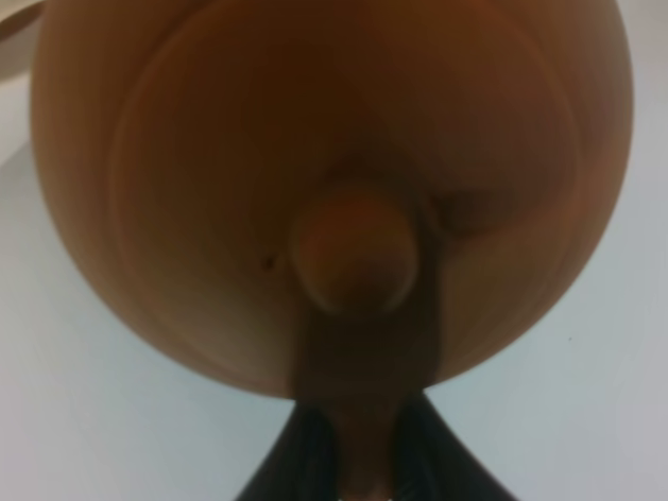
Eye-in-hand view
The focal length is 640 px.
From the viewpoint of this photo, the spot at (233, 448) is 11.3in away.
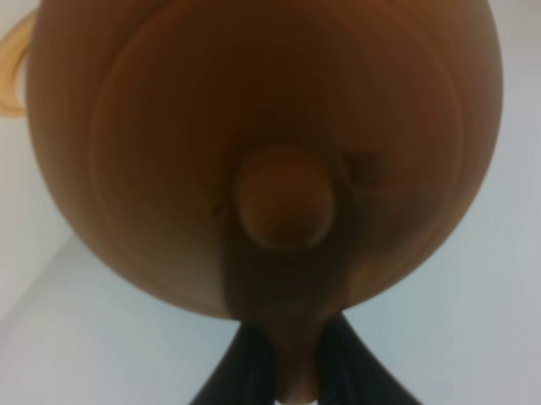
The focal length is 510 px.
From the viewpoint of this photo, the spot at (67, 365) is 18.2in away.
